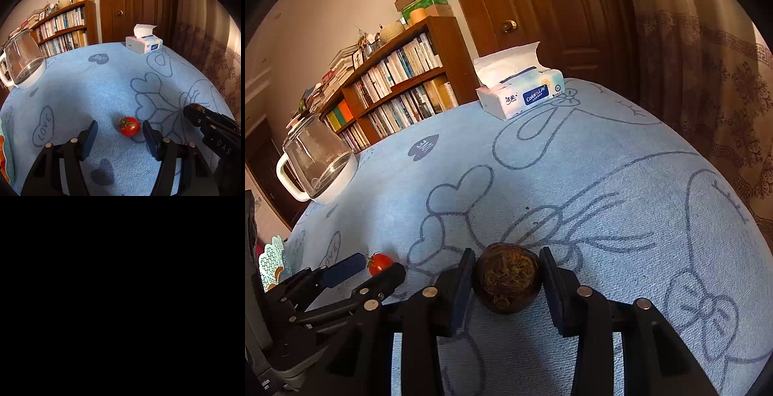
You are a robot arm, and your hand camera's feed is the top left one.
Comparing the tissue box near [144, 43] with the cherry tomato near [129, 126], the object at greater depth is the tissue box.
As the crow flies, the tissue box near [144, 43] to the brown fruit near [197, 106] is 239 mm.
A gripper closing on the cherry tomato near [129, 126] needs an opening of about 26 mm.
